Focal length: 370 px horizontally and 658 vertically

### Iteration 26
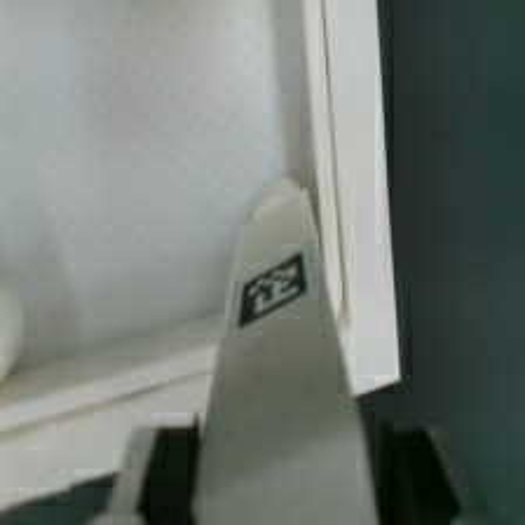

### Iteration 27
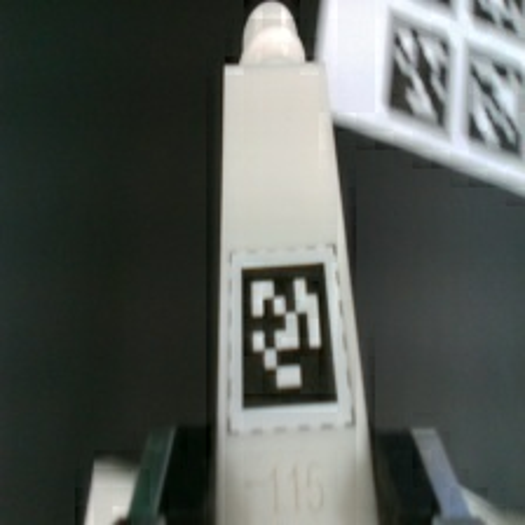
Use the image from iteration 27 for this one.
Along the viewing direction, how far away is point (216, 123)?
242 mm
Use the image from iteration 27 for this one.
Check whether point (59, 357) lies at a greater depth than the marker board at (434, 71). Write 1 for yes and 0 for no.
0
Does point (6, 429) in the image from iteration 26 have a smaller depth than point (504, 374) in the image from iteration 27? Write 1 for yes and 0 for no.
1
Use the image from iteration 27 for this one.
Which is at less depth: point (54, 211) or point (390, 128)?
Point (54, 211)
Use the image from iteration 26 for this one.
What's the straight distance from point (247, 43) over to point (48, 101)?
102 mm
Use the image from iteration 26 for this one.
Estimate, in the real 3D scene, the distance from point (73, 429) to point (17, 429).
30 mm
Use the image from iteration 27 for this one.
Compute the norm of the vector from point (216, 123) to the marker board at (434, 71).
159 mm
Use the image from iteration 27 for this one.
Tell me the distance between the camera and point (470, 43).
277 mm
